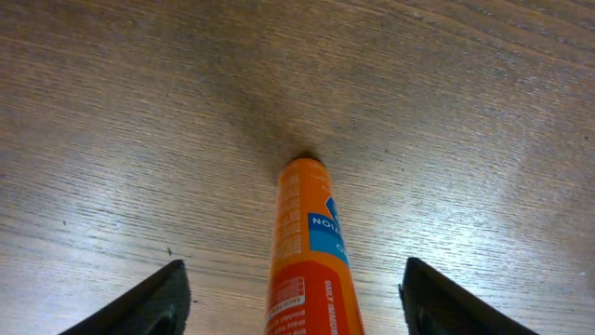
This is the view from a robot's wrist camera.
Question: Figure out the distance from the fingertips to the orange tube. Report lengths in inches.
Answer: 0.8 in

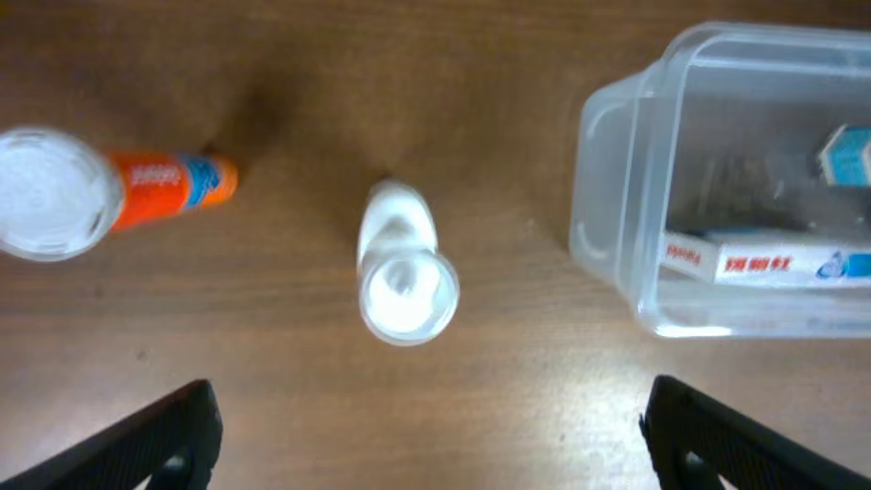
Question: Figure out the distance from the fingertips to the white bottle. Report lengths in inches.
Answer: 1.8 in

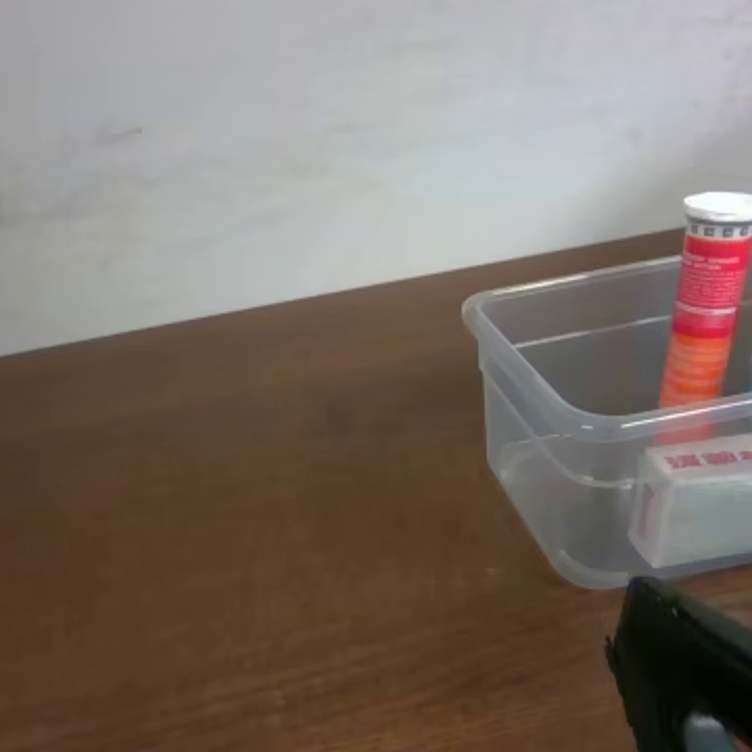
Question: Figure out the distance from the fingertips to the container at x=573, y=331. Report lengths in inches.
Answer: 12.5 in

